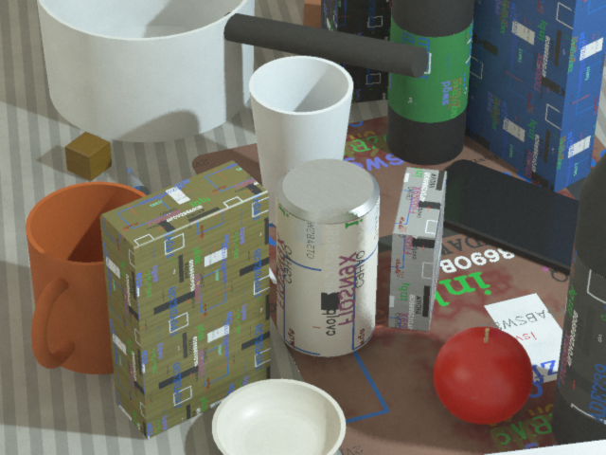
From where the picture was taken, the box near (x=187, y=296) is about 1.1 meters away.
The cup near (x=298, y=130) appears at a camera distance of 1.2 meters.
Of point (x=12, y=445) and point (x=221, y=1), the shallower in depth is point (x=12, y=445).
